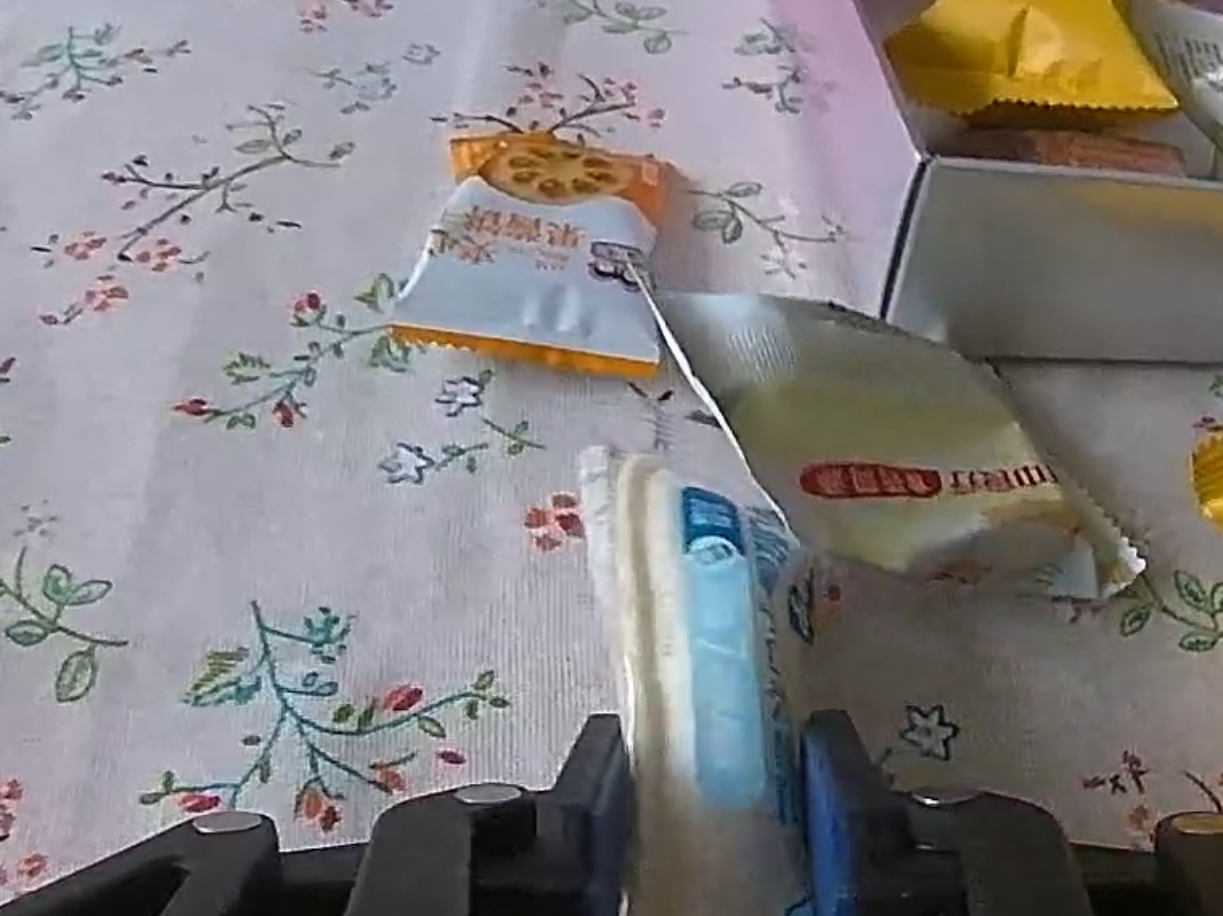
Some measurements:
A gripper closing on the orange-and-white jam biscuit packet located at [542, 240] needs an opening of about 4 cm.
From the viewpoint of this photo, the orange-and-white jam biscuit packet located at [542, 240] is 23 cm away.
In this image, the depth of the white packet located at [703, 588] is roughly 15 cm.
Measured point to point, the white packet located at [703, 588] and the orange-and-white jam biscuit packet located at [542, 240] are 11 cm apart.
